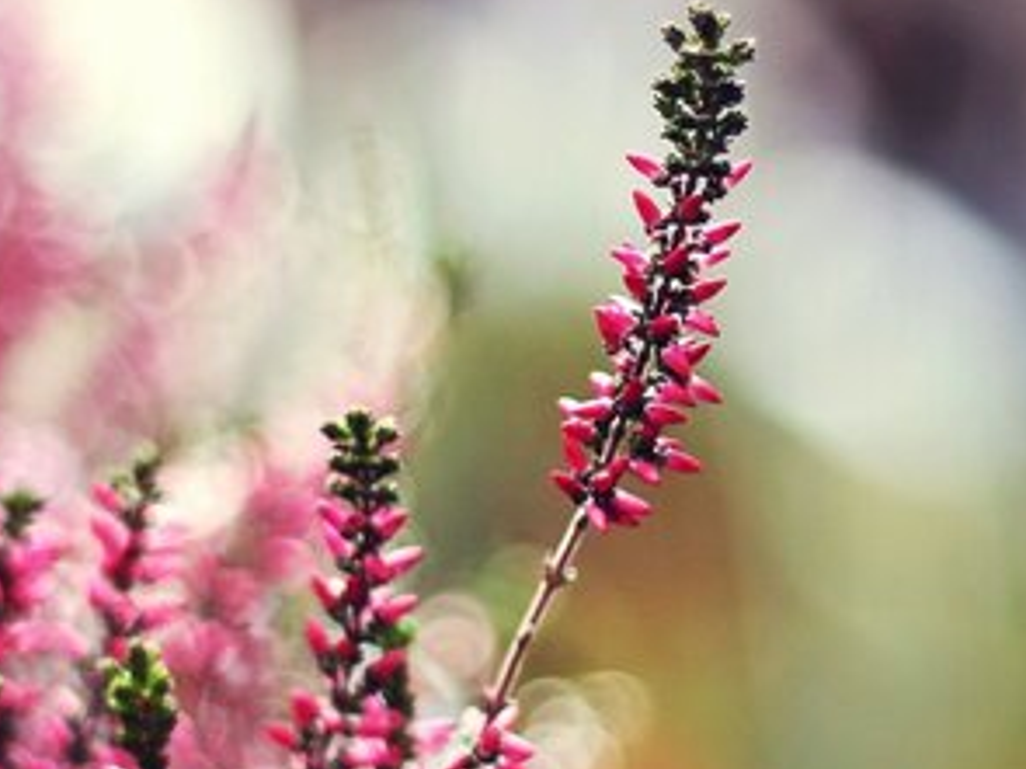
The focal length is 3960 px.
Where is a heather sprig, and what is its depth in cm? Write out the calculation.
Position in the image: (666, 283)
Opposite edges: (603, 527), (721, 19)
Size in pixels = sqrt((721 - 603)**2 + (527 - 19)**2) = 522 px
Real size ~ 4.3 cm
Distance = focal length * real size / size in pixels = 3960 * 4.3 / 522 = 32.6 cm
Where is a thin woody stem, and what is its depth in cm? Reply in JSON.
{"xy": [513, 662], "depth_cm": 33.7}
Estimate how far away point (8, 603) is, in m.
0.36
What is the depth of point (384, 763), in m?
0.34
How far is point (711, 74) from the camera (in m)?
0.33
